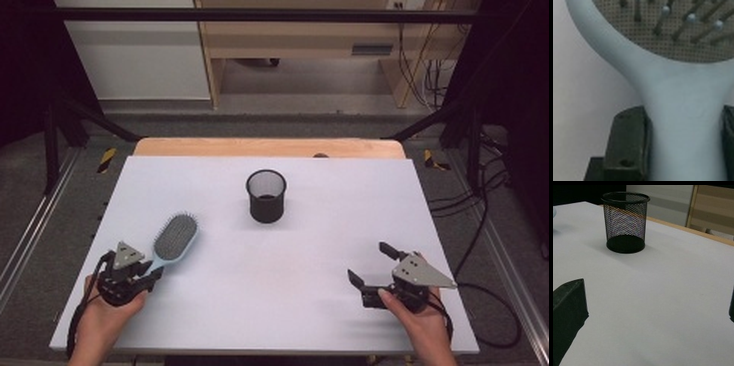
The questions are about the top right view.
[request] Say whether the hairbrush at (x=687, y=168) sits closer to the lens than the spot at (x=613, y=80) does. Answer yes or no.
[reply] Yes.
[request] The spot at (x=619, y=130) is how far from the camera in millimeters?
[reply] Approx. 88mm.
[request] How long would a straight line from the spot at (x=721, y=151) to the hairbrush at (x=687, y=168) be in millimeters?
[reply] Approx. 11mm.
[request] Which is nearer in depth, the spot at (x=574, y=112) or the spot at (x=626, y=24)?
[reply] The spot at (x=626, y=24).
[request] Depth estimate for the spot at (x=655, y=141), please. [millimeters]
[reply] Approx. 91mm.
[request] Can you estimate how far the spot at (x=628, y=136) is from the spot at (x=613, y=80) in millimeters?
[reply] Approx. 72mm.
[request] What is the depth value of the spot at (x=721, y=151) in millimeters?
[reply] Approx. 92mm.
